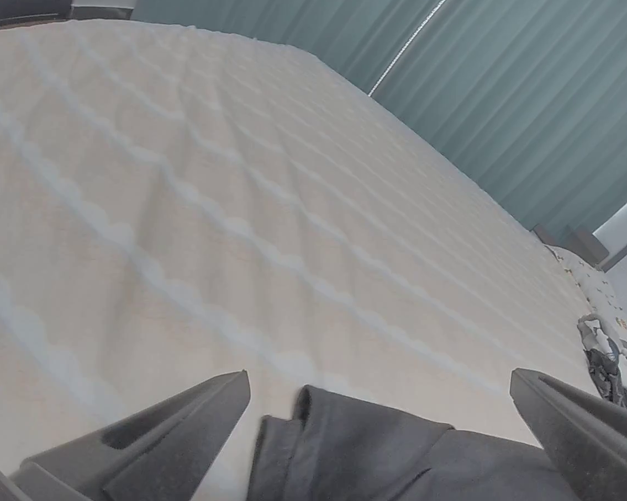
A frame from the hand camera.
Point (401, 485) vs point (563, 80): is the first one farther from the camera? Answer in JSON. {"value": false}
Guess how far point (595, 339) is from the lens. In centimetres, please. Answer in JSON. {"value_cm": 51.3}
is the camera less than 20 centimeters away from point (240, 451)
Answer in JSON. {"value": true}
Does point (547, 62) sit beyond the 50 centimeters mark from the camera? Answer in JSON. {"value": true}
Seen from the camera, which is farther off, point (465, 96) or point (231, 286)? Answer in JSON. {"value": "point (465, 96)"}
